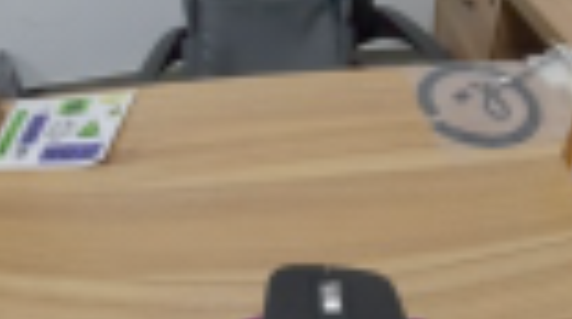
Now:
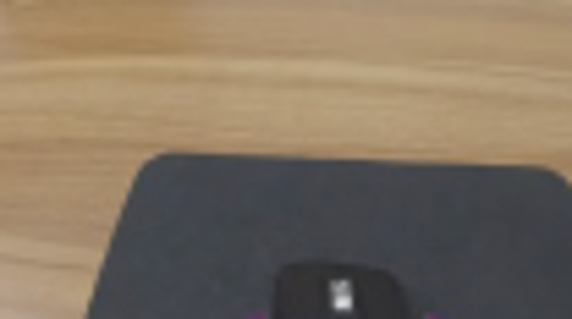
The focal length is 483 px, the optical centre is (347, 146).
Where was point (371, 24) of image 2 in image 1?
[104, 235]
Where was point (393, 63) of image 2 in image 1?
[110, 277]
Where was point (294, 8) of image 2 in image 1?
[56, 219]
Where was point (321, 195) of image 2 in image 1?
out of view
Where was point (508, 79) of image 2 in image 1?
[195, 287]
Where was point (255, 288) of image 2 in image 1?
out of view
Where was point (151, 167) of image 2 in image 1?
out of view
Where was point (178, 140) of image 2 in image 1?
out of view
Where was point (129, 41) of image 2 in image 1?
out of view
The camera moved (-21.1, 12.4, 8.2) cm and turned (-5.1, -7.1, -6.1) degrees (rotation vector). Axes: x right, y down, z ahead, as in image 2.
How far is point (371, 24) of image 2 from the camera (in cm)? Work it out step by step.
In image 1: (104, 235)
Lens distortion: too large to triangulate
Depth by eye ≈ 38.0 cm
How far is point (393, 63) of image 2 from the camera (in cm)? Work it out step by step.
In image 1: (110, 277)
Lens distortion: too large to triangulate
Depth by eye ≈ 34.6 cm
